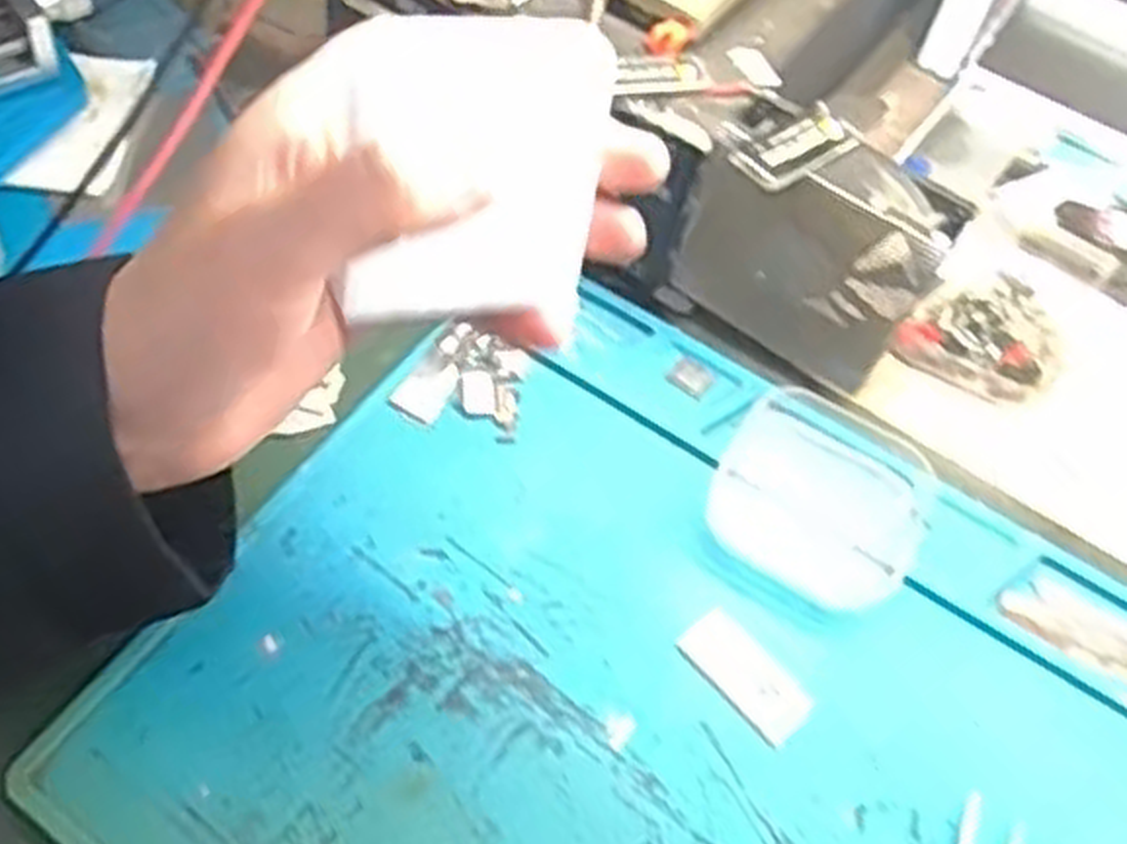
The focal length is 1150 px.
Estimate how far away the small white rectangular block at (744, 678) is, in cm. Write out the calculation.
Edges: (694, 621), (798, 729)
Actual span ≈ 4.5 cm
Span in the image = √((798 − 694)² + (729 − 621)²) = 150 px
Distance = focal length × actual span / span in the image = 1150 × 4.5 / 150 = 34.5 cm
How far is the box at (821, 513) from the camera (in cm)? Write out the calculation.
Edges: (726, 445), (917, 554)
Actual span ≈ 7.3 cm
Span in the image = √((917 − 726)² + (554 − 445)²) = 220 px
Distance = focal length × actual span / span in the image = 1150 × 7.3 / 220 = 38.2 cm
